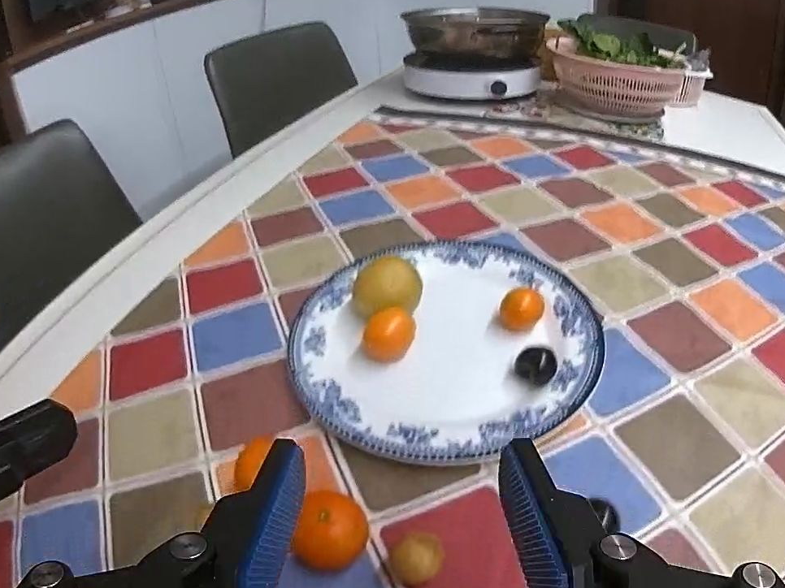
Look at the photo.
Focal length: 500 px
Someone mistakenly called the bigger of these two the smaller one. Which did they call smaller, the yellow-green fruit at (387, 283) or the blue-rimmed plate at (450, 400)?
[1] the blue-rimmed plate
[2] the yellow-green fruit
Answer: [1] the blue-rimmed plate
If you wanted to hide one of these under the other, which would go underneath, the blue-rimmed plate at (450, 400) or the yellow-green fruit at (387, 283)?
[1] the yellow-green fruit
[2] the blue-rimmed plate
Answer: [1] the yellow-green fruit
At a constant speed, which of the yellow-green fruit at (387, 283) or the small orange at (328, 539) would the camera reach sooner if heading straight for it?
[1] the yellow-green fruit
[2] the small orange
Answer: [2] the small orange
